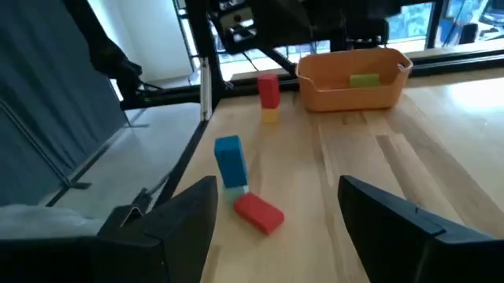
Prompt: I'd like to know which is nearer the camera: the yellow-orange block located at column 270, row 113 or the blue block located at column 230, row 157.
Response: the blue block

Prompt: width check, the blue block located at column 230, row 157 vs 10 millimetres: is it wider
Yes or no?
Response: yes

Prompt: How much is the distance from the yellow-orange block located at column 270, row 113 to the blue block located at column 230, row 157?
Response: 222 millimetres

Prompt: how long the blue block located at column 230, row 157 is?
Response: 64 millimetres

